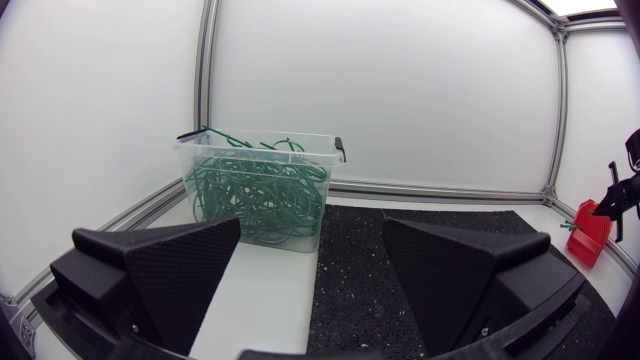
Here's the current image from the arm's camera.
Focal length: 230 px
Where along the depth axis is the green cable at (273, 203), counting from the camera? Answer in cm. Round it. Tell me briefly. The green cable at (273, 203) sits 34 centimeters from the camera.
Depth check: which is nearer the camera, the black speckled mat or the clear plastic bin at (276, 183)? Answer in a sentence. Looking at the black speckled mat and the clear plastic bin at (276, 183), what sits nearer the lens is the black speckled mat.
